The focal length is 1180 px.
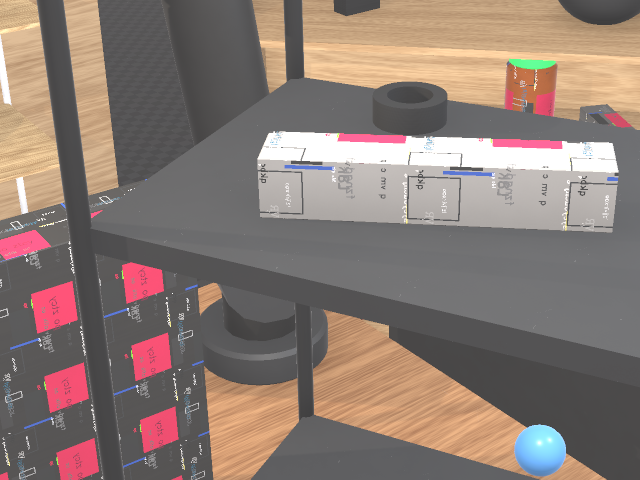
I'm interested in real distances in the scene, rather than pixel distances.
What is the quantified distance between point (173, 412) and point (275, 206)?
0.265 metres

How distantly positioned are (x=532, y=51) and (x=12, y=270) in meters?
1.101

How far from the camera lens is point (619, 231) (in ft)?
2.183

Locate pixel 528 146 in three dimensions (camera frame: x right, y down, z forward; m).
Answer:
(0.120, -0.054, 0.677)

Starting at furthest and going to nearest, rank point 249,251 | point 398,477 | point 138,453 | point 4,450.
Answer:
point 398,477
point 138,453
point 4,450
point 249,251

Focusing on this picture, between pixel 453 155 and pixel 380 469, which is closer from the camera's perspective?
pixel 453 155

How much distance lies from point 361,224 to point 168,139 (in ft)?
9.199

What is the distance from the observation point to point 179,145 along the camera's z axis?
3.390 m

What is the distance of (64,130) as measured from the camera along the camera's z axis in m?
0.649

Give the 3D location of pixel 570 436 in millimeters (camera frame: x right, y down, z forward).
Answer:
(276, 216, 1294)

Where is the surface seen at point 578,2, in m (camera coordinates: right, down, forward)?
(0.385, -0.354, 1.753)

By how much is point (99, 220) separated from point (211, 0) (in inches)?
12.57

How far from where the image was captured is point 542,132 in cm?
79.1

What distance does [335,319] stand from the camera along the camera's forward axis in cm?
121.4

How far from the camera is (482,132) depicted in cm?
79.4

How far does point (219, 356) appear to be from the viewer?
3.639 feet

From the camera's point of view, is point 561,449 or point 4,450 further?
point 561,449

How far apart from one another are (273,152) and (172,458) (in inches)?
12.83

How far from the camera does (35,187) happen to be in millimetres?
2146

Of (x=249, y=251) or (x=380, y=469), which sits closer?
(x=249, y=251)

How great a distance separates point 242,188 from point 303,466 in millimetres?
340

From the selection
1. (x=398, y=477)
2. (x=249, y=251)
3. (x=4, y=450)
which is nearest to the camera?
(x=249, y=251)

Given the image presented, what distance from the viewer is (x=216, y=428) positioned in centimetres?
105.7
